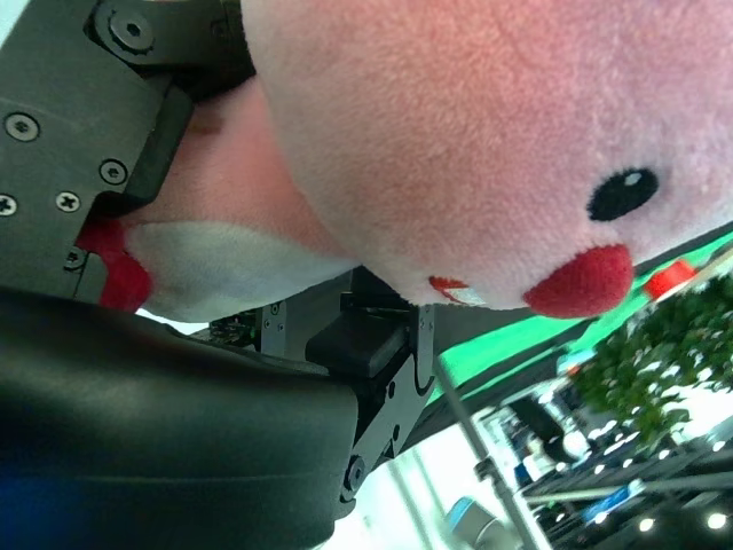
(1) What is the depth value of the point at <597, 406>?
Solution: Approximately 382.5 cm.
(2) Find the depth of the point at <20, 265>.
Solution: Approximately 6.0 cm.
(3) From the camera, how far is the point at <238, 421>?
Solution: Approximately 6.4 cm.
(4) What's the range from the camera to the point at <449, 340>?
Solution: Approximately 76.3 cm.
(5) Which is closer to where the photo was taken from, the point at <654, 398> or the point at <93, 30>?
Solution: The point at <93, 30>.
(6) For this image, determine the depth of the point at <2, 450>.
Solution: Approximately 5.0 cm.
